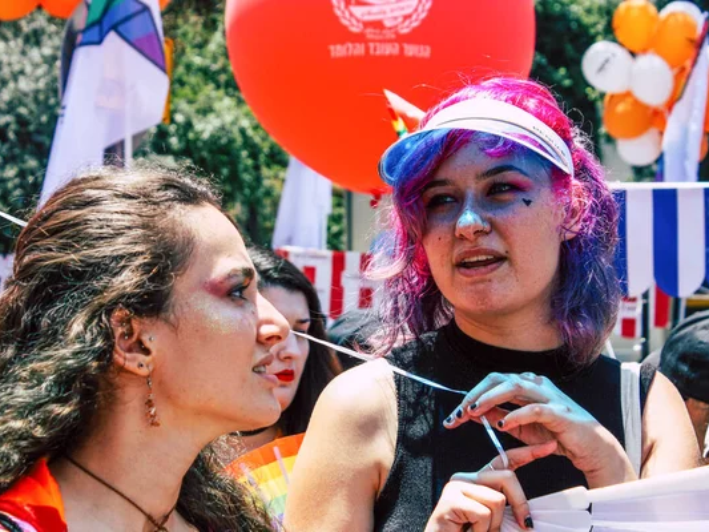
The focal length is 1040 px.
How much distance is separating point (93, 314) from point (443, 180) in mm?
717

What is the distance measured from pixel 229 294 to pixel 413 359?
17.0 inches

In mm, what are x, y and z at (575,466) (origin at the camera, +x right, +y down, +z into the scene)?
(374, 339, 1763)

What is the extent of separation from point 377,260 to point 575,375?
0.51 meters

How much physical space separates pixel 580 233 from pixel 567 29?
1266 centimetres

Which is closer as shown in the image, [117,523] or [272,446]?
[117,523]

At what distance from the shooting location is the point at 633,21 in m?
8.00

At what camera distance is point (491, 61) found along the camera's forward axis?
401 cm

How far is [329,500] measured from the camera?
71.6 inches

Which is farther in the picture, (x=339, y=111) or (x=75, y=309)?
(x=339, y=111)

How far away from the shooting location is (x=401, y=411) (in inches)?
74.9

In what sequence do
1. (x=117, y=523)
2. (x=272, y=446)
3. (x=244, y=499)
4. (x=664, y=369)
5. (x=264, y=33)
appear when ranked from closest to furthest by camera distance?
(x=117, y=523), (x=244, y=499), (x=272, y=446), (x=664, y=369), (x=264, y=33)

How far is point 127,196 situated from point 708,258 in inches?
155

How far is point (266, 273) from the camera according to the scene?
3.60 metres

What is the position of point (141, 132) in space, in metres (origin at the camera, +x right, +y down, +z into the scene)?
(-0.94, -0.59, 4.63)

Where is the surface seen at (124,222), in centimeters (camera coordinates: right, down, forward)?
(-38, -7, 172)

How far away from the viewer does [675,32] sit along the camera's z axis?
25.1 feet

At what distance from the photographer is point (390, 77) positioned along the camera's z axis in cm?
397

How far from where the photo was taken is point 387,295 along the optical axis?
2210 millimetres

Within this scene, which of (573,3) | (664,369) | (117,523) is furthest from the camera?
(573,3)

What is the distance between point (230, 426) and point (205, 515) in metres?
0.27

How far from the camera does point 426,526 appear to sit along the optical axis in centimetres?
178
